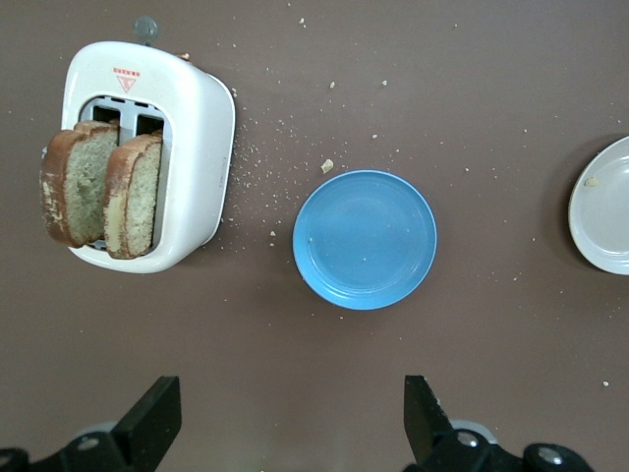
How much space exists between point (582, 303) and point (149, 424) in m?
0.637

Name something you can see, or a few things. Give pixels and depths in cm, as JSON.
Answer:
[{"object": "blue plate", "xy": [364, 239], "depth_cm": 54.1}, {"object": "beige plate", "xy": [604, 206], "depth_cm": 52.6}, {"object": "white toaster", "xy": [201, 118], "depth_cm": 37.3}]

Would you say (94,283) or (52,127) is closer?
(52,127)

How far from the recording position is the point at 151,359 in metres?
0.591

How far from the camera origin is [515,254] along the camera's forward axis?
55.1 centimetres

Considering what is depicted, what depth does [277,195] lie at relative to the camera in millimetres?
531

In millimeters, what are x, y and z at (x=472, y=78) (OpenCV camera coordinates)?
(202, -212, 495)

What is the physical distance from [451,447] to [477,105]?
0.498 m

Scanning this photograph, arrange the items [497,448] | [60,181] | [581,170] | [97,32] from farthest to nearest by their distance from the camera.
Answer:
1. [581,170]
2. [97,32]
3. [60,181]
4. [497,448]

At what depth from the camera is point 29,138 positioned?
0.513 metres

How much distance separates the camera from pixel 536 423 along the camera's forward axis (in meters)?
0.619

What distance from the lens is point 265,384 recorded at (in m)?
0.601

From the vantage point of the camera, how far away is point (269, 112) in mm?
505

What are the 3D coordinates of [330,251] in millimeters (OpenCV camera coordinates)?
(19, 15, 545)

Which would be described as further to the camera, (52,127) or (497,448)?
(52,127)

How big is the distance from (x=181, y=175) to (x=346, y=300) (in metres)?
0.292

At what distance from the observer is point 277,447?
0.630 metres

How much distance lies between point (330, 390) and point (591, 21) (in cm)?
62.3
